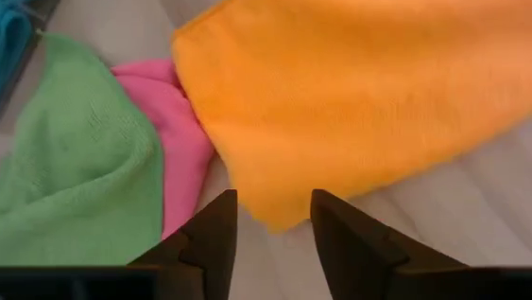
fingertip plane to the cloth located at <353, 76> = 6.9 centimetres
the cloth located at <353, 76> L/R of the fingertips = Right
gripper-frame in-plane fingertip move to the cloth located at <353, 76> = Right: 4.5 centimetres, then up: 3.5 centimetres
